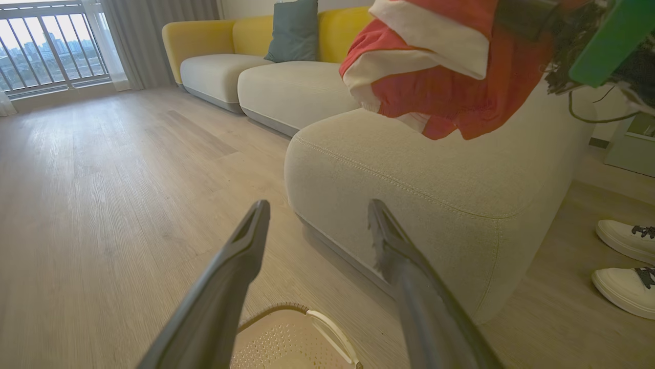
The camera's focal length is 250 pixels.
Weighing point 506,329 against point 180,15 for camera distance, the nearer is point 506,329.
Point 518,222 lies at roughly 37 centimetres from the camera.
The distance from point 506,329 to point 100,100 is 362 centimetres.
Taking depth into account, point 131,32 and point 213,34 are 106 centimetres apart.
